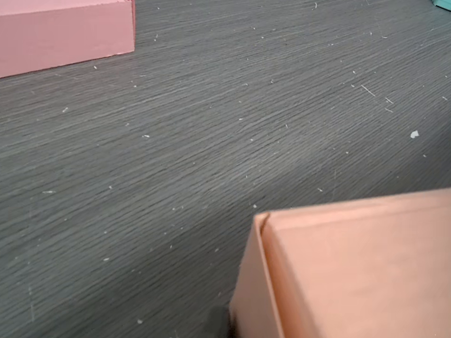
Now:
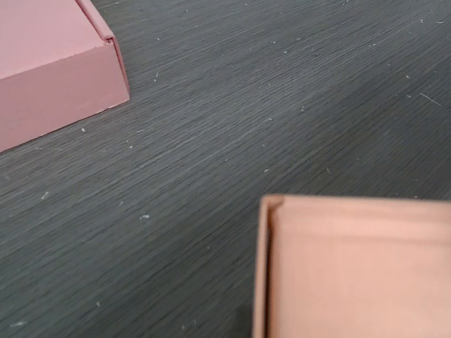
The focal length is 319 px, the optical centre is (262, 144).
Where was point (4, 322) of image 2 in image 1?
[37, 189]
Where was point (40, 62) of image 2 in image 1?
[74, 4]
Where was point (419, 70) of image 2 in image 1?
[363, 69]
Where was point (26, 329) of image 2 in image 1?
[55, 196]
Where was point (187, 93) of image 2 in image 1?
[181, 54]
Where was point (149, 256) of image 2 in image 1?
[149, 162]
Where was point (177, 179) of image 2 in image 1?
[172, 114]
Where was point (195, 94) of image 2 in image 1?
[188, 56]
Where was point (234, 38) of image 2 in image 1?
[222, 19]
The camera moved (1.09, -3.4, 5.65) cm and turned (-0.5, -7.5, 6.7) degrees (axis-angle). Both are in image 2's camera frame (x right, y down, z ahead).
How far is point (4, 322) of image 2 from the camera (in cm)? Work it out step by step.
In image 1: (37, 189)
Lens distortion: small, but non-square pixels can throw off triangulation
Depth: about 13.0 cm
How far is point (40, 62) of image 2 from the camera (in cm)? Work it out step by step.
In image 1: (74, 4)
Lens distortion: small, but non-square pixels can throw off triangulation
Depth: about 16.2 cm
